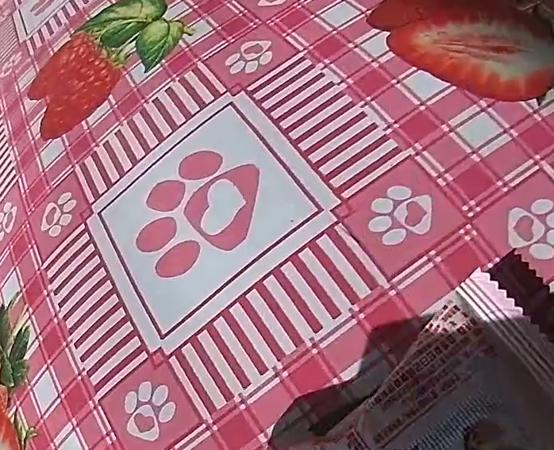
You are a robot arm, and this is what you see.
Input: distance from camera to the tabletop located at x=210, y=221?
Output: Approximately 0.179 m.
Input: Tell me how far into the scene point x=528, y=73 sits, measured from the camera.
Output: Approximately 0.162 m.
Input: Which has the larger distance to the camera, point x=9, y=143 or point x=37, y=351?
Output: Point x=9, y=143.
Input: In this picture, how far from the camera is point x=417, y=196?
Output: Approximately 0.156 m.
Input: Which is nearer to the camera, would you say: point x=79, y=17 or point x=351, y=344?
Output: Point x=351, y=344.
